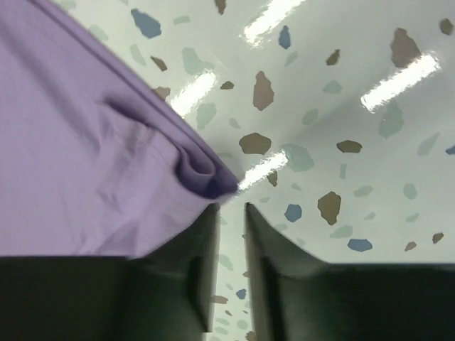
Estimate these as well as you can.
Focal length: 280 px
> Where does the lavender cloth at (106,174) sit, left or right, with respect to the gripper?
Left
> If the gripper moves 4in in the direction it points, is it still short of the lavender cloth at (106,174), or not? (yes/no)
No
